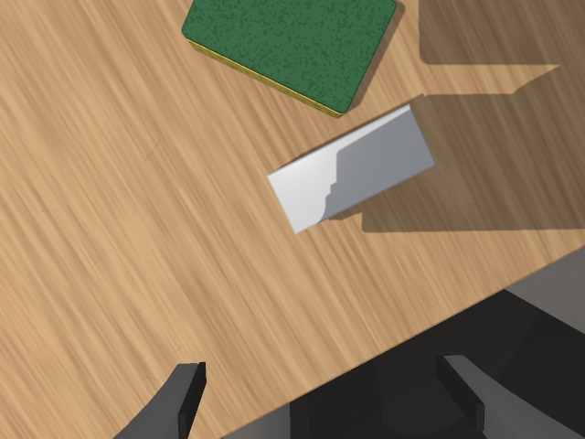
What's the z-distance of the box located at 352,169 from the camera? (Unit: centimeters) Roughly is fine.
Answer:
19 cm
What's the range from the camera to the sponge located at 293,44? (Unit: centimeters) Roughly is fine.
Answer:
21 cm
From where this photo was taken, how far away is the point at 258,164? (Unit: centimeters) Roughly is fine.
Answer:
24 cm
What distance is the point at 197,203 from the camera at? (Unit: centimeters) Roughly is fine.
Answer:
25 cm
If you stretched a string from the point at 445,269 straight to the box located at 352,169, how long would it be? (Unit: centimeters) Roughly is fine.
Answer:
10 cm
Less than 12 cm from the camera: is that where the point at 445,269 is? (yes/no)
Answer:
no
